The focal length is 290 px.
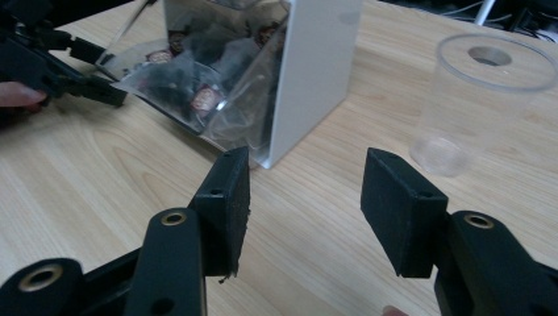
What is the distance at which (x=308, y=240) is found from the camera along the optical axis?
0.667 feet

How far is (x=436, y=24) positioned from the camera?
0.428 metres

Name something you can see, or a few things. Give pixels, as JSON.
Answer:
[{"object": "clear plastic cup", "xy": [477, 104]}]

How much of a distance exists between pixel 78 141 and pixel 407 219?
30.9cm

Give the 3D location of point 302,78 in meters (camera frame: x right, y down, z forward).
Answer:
(0.018, -0.060, 0.216)

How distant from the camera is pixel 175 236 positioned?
0.062 m

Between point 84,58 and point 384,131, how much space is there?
358 millimetres

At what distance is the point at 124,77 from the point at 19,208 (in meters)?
0.137

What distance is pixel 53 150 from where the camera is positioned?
27.0cm

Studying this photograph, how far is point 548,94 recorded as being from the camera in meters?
0.307

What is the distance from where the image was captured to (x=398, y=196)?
7.9 centimetres

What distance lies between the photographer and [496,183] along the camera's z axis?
0.231 meters

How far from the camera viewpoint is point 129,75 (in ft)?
0.694

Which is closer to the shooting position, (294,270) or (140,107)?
(294,270)

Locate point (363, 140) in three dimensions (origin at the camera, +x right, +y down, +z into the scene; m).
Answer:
(0.080, -0.016, 0.268)

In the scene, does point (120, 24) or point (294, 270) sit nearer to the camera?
point (294, 270)

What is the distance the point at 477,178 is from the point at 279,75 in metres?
0.183

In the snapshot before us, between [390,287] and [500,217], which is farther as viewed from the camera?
[500,217]
